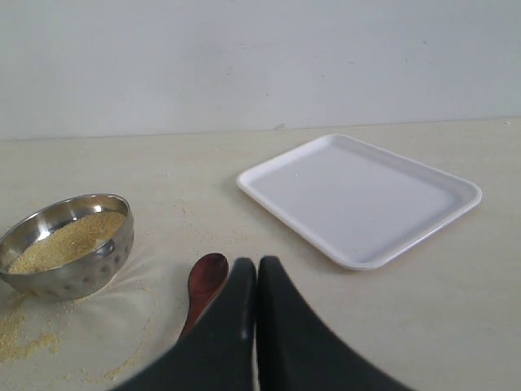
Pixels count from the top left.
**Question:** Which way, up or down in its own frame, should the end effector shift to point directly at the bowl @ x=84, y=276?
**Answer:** To aim directly at the bowl @ x=84, y=276, the end effector must shift, in its own frame, down.

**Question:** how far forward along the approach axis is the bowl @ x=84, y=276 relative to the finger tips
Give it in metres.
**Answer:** About 0.227 m along the axis.

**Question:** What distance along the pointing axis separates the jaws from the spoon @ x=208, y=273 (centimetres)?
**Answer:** Something like 24.4 cm.

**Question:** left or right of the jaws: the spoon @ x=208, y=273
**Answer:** I'm going with left.

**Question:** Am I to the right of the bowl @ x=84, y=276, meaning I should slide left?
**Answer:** yes

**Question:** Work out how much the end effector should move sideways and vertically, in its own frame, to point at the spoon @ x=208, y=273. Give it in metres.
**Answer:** It's 0.047 m to the left and 0.158 m down.

